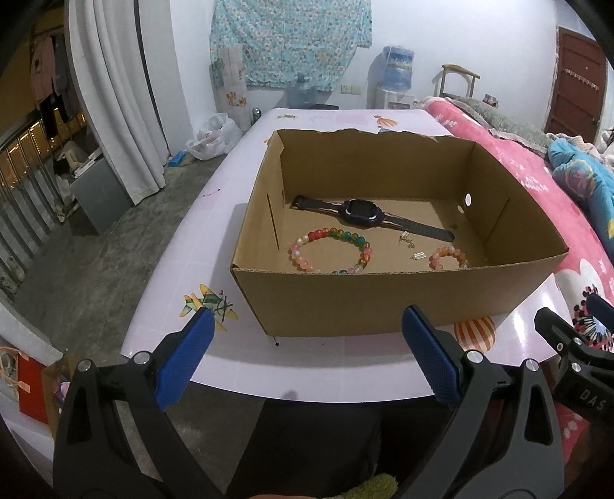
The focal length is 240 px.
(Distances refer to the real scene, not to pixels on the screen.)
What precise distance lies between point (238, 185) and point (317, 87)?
1798mm

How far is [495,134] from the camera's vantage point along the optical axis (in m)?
0.505

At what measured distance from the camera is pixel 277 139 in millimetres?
272

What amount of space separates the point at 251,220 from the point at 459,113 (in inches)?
32.20

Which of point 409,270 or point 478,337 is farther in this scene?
point 409,270

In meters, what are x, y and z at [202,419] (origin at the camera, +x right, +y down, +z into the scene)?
(-0.319, 0.527, 0.506)

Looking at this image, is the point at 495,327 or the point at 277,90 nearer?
the point at 495,327

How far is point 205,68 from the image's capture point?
55.49 inches

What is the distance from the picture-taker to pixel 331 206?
33.0 centimetres

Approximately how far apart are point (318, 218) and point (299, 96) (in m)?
1.809

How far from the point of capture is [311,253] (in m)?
0.281

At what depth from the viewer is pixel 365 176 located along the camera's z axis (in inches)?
12.70

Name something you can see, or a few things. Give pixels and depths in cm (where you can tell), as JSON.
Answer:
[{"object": "pale table", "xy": [238, 357], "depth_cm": 19.9}, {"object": "multicoloured bead bracelet", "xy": [331, 251]}, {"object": "water dispenser", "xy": [397, 73]}, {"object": "dark blue watch", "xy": [363, 212], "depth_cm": 30.5}, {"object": "plastic bag", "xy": [215, 138], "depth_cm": 145.1}, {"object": "open cardboard box", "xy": [384, 299], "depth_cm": 15.3}]

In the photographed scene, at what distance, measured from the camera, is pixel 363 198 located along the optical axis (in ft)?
1.141

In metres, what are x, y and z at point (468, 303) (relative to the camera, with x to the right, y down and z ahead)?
(0.139, 0.051, 0.166)

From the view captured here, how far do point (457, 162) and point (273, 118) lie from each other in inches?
20.97

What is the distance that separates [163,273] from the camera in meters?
0.266

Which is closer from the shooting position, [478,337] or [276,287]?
[276,287]
